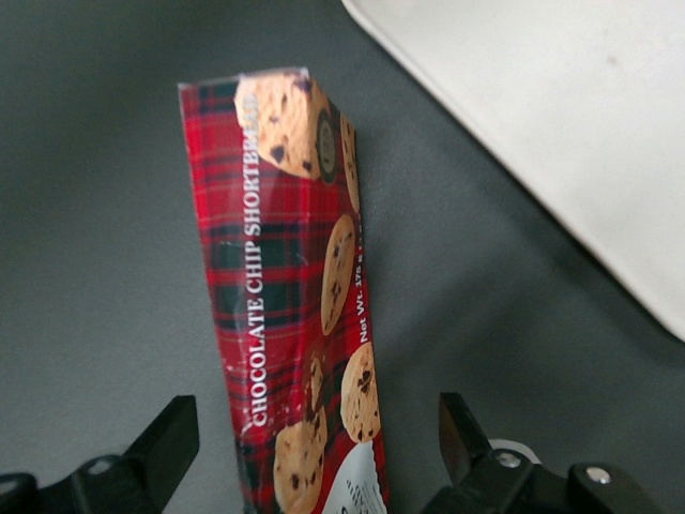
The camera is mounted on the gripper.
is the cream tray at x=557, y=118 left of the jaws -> no
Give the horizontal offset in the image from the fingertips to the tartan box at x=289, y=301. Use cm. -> 0.4 left
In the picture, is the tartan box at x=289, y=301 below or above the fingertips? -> above
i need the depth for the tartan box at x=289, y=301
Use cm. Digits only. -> 12.0
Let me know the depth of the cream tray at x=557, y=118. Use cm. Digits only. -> 18.8
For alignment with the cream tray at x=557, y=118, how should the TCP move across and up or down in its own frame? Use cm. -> 10.9 right; 11.2 up
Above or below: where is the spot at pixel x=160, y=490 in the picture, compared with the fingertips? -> below
